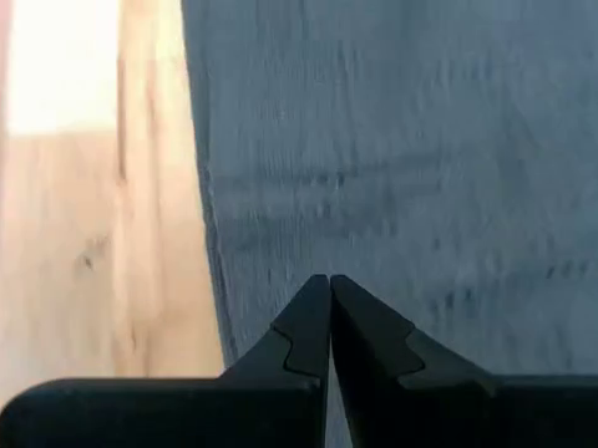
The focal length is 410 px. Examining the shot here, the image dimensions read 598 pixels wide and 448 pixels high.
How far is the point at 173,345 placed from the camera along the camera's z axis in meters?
0.137

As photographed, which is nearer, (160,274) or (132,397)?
(132,397)

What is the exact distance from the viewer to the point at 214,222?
141 millimetres

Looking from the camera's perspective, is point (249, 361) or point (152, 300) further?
point (152, 300)

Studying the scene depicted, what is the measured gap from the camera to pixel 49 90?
0.153m

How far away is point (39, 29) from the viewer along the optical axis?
15.8 cm

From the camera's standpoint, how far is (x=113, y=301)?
0.458ft

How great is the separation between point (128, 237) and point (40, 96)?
0.067 m

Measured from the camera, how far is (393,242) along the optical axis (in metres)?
0.137

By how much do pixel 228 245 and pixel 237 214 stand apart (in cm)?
1.1

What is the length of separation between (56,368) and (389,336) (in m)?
0.122

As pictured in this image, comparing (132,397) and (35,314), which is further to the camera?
(35,314)

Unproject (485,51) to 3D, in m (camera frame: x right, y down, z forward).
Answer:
(0.069, -0.064, 0.150)

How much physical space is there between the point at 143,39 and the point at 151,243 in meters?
0.080

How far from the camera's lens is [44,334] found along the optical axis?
0.453ft

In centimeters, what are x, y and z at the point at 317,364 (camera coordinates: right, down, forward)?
(0.3, 2.1, 6.1)

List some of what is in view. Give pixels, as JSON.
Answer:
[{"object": "towel", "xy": [457, 163]}]

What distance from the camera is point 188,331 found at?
0.451 ft
